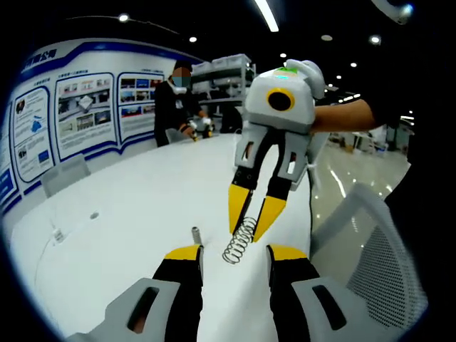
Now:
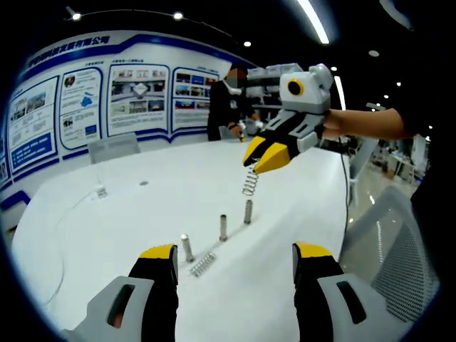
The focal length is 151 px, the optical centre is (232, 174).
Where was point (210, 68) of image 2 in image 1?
[154, 69]
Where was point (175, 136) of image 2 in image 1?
[125, 146]
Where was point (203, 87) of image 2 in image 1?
[148, 90]
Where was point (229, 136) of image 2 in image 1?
[179, 138]
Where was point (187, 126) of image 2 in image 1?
[135, 134]
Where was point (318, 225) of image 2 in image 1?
[281, 234]
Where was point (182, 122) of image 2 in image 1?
[130, 130]
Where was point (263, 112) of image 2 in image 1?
[211, 108]
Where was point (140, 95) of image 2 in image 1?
[85, 108]
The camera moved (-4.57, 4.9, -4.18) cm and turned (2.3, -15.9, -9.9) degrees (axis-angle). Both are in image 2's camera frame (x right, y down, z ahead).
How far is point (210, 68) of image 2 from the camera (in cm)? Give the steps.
Match in image 1: (154, 69)
Lens distortion: too large to triangulate
Estimated depth ≈ 225.8 cm
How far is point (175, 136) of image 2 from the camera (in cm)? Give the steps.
Match in image 1: (125, 146)
Lens distortion: too large to triangulate
Estimated depth ≈ 226.6 cm
